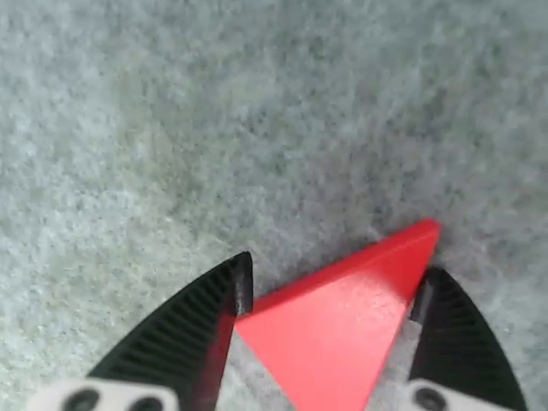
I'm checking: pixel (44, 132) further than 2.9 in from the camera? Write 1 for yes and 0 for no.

1

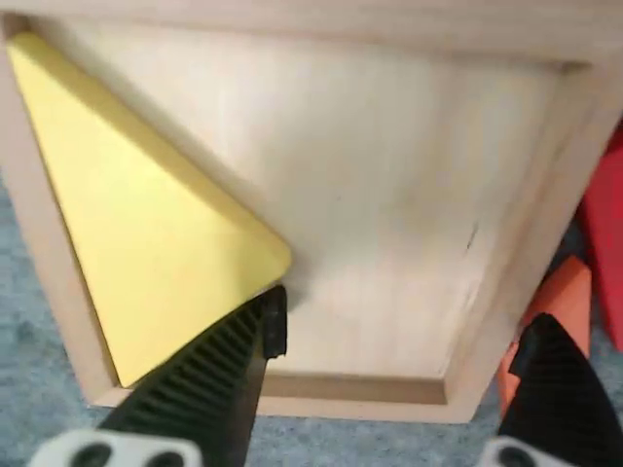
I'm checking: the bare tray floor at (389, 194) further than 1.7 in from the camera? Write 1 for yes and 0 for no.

1

